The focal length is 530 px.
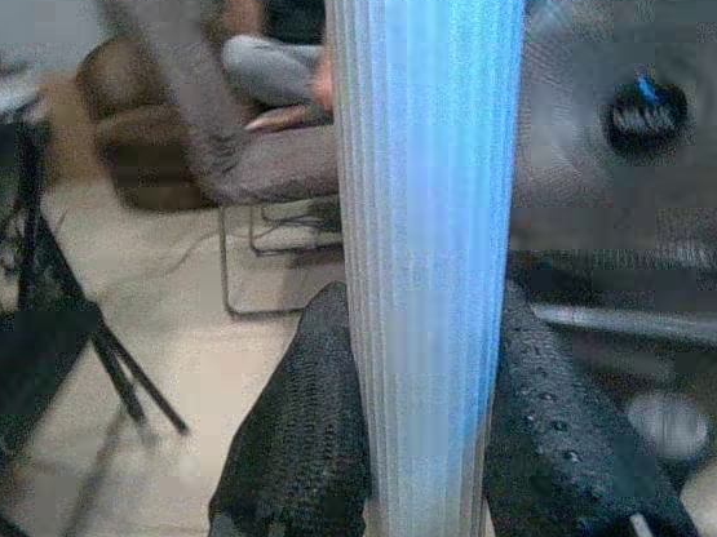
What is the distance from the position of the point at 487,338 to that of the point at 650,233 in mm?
817

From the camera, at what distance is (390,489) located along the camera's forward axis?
0.075 metres

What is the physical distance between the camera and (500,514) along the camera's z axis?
2.57 inches

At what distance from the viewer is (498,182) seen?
0.203 ft

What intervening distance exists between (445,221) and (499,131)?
0.040ft

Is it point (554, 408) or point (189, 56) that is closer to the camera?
point (554, 408)

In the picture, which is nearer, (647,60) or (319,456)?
(319,456)

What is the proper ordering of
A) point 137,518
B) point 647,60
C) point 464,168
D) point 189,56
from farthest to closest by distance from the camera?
1. point 189,56
2. point 137,518
3. point 647,60
4. point 464,168

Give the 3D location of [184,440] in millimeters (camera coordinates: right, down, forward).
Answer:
(-350, 346, 1058)

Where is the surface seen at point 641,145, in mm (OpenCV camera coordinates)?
(370, -162, 674)

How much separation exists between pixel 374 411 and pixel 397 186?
1.20 inches

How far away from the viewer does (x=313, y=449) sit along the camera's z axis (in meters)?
0.061

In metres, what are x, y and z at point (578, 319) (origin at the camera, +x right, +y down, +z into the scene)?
(0.329, 0.076, 0.776)

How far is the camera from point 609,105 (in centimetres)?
66.8

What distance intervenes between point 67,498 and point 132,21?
3.026 ft

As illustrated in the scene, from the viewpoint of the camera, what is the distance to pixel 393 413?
69 millimetres

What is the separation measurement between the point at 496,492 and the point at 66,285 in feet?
3.293

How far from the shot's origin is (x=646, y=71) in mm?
642

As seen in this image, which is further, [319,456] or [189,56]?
[189,56]

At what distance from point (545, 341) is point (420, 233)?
28 millimetres

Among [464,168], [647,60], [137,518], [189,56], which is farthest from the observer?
[189,56]

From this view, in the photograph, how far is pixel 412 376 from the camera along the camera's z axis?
66 millimetres

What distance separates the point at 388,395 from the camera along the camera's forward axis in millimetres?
69
